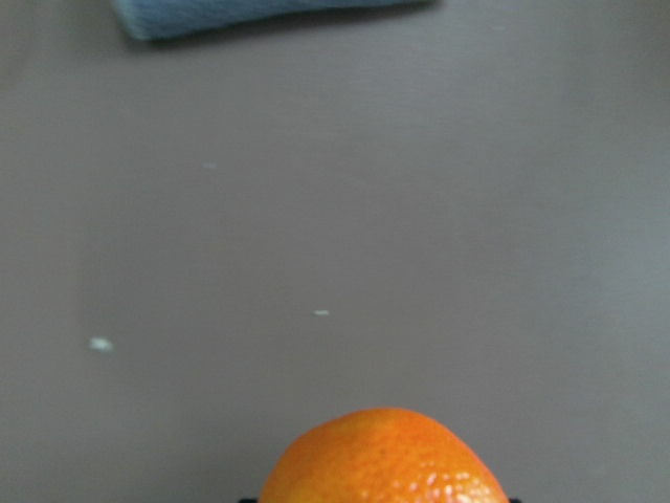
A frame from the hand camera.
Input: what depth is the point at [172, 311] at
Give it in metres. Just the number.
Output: 0.193
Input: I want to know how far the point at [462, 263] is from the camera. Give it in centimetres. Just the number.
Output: 19.1
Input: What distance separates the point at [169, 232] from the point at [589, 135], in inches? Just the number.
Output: 6.8
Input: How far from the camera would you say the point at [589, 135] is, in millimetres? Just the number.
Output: 192
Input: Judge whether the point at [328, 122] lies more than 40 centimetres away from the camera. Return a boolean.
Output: false
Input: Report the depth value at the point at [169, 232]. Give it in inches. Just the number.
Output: 7.7
